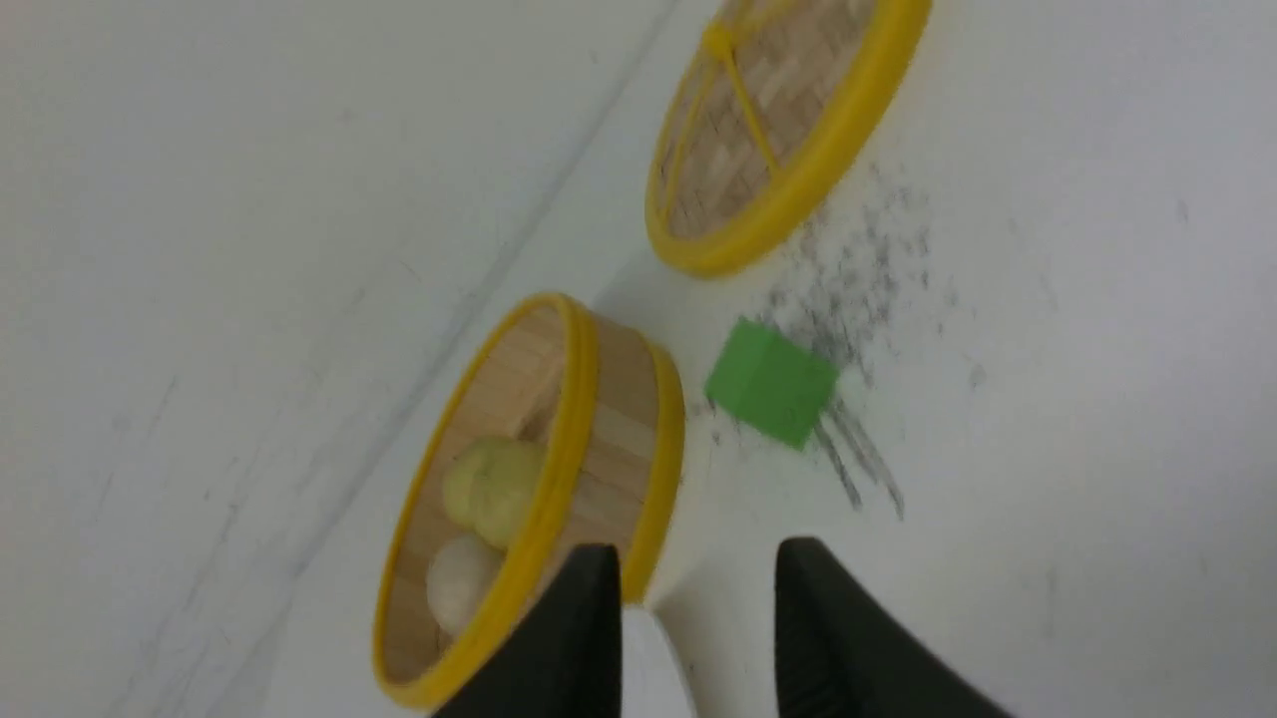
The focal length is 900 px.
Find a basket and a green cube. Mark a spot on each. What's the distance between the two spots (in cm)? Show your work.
Basket: at (570, 382), depth ≈ 42.8 cm
Green cube: at (769, 382), depth ≈ 35.7 cm
Offset in the image plane ≈ 8.6 cm
Depth offset = 42.8 - 35.7 = 7.1 cm
Total distance = sqrt(offset in the image plane^2 + depth offset^2) = sqrt(8.6^2 + 7.1^2) = 11.2 cm
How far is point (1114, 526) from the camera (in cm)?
24.1
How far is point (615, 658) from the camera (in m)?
0.11
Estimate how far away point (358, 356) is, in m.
0.94
